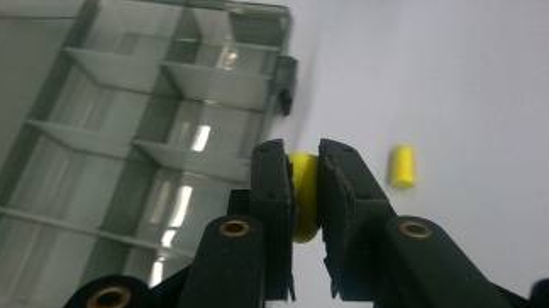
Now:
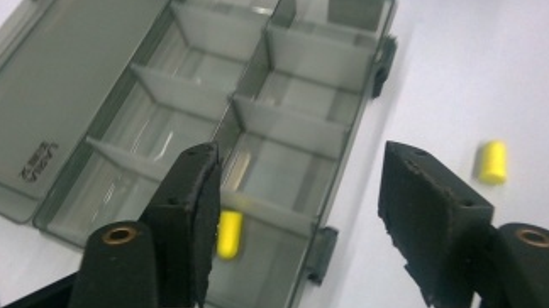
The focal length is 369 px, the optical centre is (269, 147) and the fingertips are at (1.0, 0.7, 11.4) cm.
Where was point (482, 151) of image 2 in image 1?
[393, 157]
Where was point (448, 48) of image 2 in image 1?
[354, 53]
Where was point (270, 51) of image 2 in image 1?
[175, 83]
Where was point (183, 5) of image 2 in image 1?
[79, 49]
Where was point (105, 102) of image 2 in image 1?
[7, 162]
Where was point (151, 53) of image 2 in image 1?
[53, 102]
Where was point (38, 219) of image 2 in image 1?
out of view
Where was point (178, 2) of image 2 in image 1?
[73, 46]
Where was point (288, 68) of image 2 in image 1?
[198, 96]
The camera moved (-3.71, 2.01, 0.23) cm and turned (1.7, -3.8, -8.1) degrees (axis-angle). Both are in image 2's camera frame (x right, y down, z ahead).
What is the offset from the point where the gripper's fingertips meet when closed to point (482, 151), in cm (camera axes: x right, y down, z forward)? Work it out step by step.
In image 1: (393, 157)
Lens distortion: small
With the camera's turn undone = (393, 157) rotated by (-1.7, 3.8, 8.1) degrees = (418, 188)
Disparity in x = 418 - 482 = -64 px
Pixels from centre = 418 - 269 = 149 px
Depth = (focal length × move right - pixels from centre × move ahead) / disparity = (369 × (-3.71) - 149 × 0.23) / (-64) = (-1368.99 - 34.27) / (-64) = -1403.26 / (-64) = 21.9 cm
Right of the camera = (x - centre x) × depth / focal length = (482 - 269) × 21.9 / 369 = 12.6 cm
Down from the camera = (y - centre y) × depth / focal length = (151 - 147) × 21.9 / 369 = 0.2 cm
From the fingertips = (right, down, depth) - fingertips = (12.6, 0.2, 21.9) - (1.0, 0.7, 11.4) = (11.6, -0.5, 10.5) cm
Would the fingertips close on that exact spot? no
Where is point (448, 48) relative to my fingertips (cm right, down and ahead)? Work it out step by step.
In image 1: (354, 53)
Lens distortion: small
With the camera's turn undone = (354, 53) rotated by (-1.7, 3.8, 8.1) degrees = (391, 78)
Disparity in x = 391 - 448 = -57 px
Pixels from centre = 391 - 269 = 122 px
Depth = (focal length × move right - pixels from centre × move ahead) / disparity = (369 × (-3.71) - 122 × 0.23) / (-57) = (-1368.99 - 28.06) / (-57) = -1397.05 / (-57) = 24.5 cm
Right of the camera = (x - centre x) × depth / focal length = (448 - 269) × 24.5 / 369 = 11.9 cm
Down from the camera = (y - centre y) × depth / focal length = (48 - 147) × 24.5 / 369 = -6.6 cm
From the fingertips = (right, down, depth) - fingertips = (11.9, -6.6, 24.5) - (1.0, 0.7, 11.4) = (10.9, -7.3, 13.1) cm
Would the fingertips close on that exact spot? no
